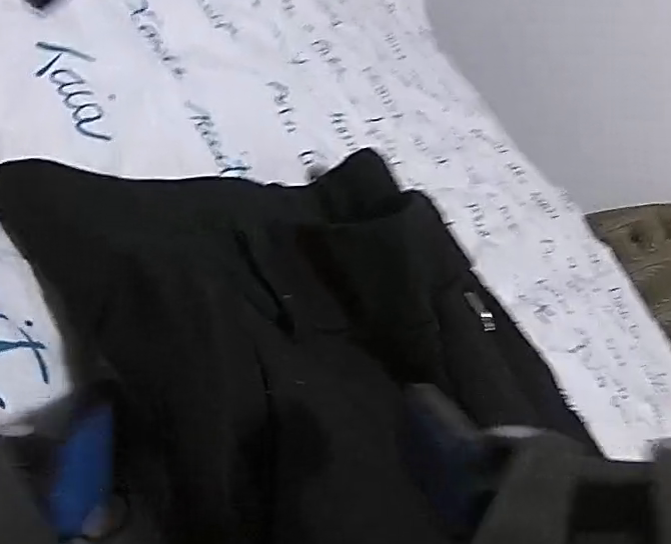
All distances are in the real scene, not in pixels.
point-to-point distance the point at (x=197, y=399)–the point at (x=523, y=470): 7.9 cm
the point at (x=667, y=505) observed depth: 7.6 cm
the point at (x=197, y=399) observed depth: 14.7 cm
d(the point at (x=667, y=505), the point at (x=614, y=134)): 129.8 cm
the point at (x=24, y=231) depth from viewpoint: 16.4 cm
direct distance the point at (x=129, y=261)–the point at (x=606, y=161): 123.8 cm
